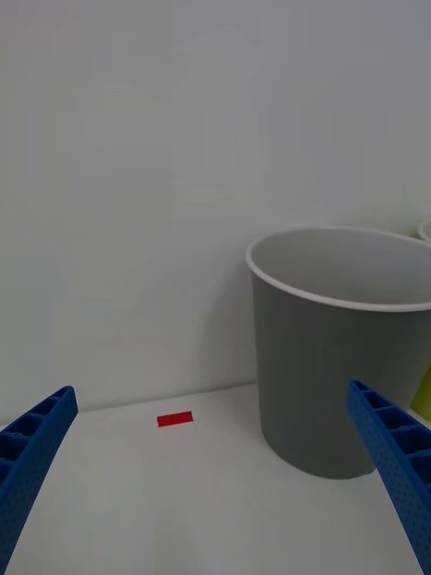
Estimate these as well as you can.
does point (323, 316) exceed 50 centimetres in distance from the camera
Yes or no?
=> no
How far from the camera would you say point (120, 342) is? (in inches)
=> The depth is 17.9 inches.
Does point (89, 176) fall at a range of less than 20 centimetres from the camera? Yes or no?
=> no
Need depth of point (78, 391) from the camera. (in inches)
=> The depth is 18.5 inches.
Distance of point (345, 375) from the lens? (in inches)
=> Around 12.4 inches.
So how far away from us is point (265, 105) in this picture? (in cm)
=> Point (265, 105) sits about 37.7 centimetres away.
